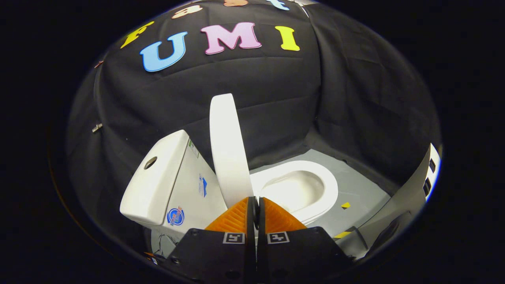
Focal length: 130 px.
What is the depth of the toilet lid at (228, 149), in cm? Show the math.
Physical size: about 3.4 cm
Edge pixels: (212, 153), (244, 147)
Size in pixels = sqrt((244 - 212)^2 + (153 - 147)^2) = 33 px
Distance = focal length * physical size / size in pixels = 130 * 3.4 / 33 = 13.4 cm
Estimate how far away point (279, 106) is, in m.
0.874
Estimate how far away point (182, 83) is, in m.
0.565
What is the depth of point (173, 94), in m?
0.577
